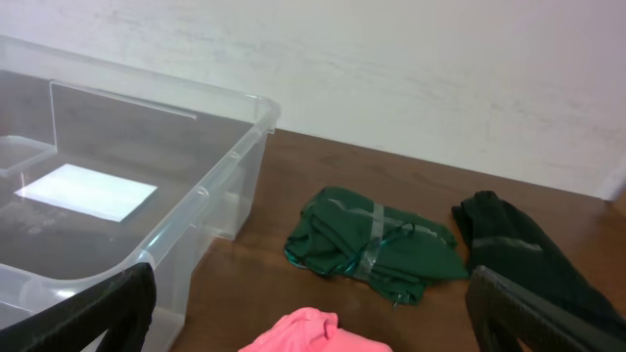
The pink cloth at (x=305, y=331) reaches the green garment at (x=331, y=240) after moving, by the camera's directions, 0.024 m right, 0.051 m up and 0.083 m forward.
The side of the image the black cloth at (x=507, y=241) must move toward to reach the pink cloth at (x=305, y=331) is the left.
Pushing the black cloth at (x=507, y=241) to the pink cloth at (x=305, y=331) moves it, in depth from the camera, closer
